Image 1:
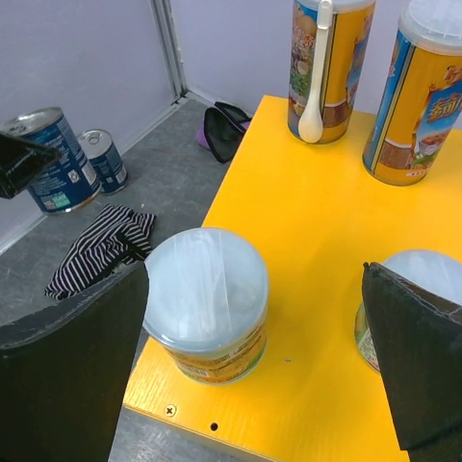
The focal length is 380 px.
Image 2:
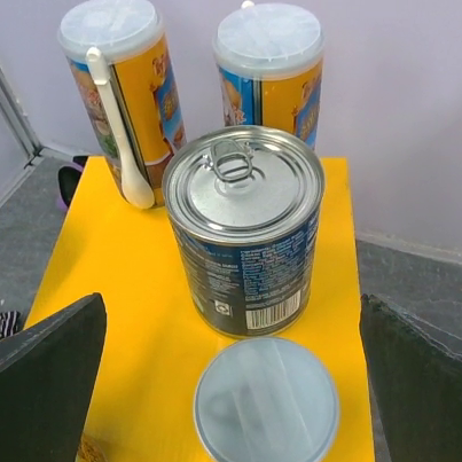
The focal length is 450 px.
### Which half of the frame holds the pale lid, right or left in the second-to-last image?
right

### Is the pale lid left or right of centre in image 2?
left

